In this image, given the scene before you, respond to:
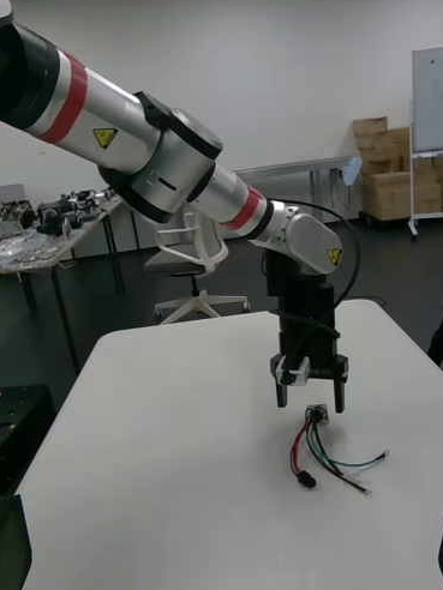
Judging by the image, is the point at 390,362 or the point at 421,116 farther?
the point at 421,116

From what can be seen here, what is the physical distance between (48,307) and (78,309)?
1.069ft

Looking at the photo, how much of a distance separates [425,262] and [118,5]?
3.840 metres

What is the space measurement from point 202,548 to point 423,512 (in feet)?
0.882

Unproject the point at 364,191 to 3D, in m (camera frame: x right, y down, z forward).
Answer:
(1.570, -1.142, 5.089)

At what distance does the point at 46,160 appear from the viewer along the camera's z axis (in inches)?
193.69

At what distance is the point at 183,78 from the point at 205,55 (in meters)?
0.323

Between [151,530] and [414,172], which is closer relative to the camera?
[151,530]

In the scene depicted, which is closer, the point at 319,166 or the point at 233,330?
the point at 233,330

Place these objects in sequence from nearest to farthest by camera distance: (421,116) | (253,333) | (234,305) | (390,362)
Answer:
(390,362) → (253,333) → (234,305) → (421,116)

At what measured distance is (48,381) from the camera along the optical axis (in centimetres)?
266.2

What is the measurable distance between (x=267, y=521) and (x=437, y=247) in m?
4.074

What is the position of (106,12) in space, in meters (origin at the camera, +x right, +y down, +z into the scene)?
(-1.143, -2.812, 4.620)

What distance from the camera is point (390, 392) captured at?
0.818m

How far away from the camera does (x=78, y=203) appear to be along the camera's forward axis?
153.53 inches

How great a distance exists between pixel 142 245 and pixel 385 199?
2598 millimetres

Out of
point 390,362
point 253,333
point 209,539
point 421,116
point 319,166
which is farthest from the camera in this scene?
point 319,166

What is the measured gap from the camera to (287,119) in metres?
4.877

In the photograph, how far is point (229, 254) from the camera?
15.420 feet

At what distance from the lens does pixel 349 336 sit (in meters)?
1.051

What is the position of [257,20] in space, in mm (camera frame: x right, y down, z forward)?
(364, -2769, 4641)

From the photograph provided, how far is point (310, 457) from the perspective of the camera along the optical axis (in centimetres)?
68.9

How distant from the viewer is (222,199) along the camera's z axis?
0.620 meters
